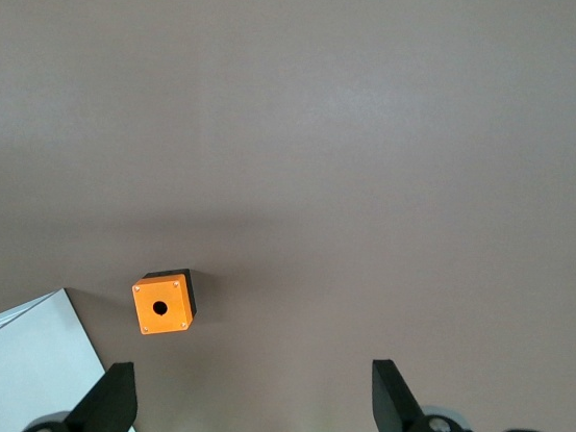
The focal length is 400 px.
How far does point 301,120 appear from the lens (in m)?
0.604

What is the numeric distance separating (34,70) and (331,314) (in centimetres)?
59.1

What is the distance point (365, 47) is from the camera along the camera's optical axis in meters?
0.586

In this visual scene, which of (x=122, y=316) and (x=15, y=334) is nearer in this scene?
(x=15, y=334)

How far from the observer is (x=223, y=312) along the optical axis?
654mm

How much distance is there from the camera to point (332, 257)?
638 mm

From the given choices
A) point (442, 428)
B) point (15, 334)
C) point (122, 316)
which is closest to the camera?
point (442, 428)

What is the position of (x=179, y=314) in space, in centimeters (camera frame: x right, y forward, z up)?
(-16.0, 58.8, -14.6)

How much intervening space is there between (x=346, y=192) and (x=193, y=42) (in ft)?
1.039

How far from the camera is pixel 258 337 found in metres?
0.661

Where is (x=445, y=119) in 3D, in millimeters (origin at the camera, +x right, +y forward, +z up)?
(233, 602, 144)

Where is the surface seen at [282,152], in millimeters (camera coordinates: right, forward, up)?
(-8, 612, 96)

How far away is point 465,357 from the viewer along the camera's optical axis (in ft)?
2.184

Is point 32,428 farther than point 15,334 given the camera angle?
No

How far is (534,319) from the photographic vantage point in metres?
0.654

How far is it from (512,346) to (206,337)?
505mm

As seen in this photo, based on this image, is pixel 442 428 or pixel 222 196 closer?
pixel 442 428

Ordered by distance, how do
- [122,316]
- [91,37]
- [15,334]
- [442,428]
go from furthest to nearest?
[122,316]
[91,37]
[15,334]
[442,428]

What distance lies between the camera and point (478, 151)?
61.0 centimetres

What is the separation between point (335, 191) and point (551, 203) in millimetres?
333

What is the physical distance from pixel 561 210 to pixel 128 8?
0.718 meters

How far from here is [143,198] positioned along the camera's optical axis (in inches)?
24.55

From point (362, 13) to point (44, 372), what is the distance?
0.668 meters
